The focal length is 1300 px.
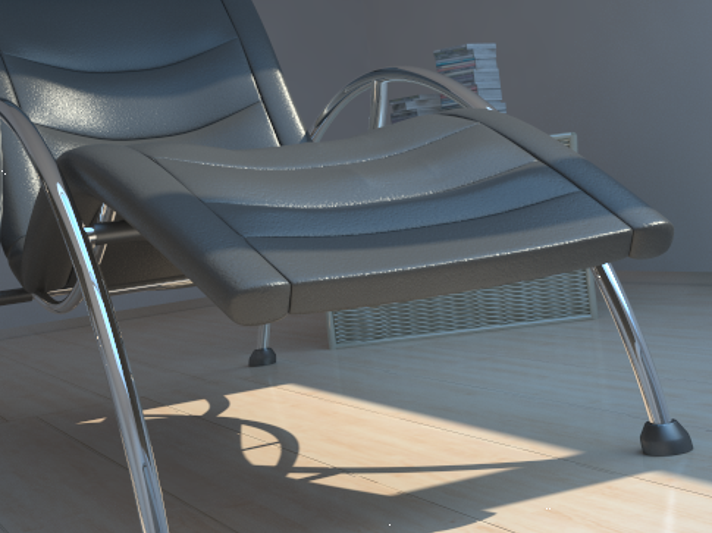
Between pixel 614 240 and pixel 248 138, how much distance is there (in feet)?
4.27

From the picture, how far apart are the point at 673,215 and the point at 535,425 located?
6.75 ft

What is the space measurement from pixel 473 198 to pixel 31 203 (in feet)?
3.64

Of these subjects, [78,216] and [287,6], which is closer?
[78,216]

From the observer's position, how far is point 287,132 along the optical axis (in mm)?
2833

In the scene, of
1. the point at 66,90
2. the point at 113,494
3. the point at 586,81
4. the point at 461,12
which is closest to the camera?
the point at 113,494

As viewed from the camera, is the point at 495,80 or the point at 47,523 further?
the point at 495,80

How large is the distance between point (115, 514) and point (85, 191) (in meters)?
0.49

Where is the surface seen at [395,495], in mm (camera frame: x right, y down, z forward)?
(57, 323, 1857)

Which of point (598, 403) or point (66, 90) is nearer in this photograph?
point (598, 403)

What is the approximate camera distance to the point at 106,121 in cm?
278

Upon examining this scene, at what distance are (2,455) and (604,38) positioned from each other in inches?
100

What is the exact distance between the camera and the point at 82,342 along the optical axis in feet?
15.5

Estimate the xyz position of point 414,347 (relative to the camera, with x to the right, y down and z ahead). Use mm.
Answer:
(155, 211, 3428)

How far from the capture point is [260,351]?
344cm

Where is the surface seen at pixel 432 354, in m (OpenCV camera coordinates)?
(0.19, 0.22, 3.25)

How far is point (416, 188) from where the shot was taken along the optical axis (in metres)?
1.83

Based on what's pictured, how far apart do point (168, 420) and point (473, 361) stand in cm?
73

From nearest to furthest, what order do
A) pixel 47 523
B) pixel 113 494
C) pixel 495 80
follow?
pixel 47 523
pixel 113 494
pixel 495 80

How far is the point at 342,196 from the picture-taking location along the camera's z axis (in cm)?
179

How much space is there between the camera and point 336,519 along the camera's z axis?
5.81 feet

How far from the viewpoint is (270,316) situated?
1.48m

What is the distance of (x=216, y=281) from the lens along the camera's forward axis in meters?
1.49
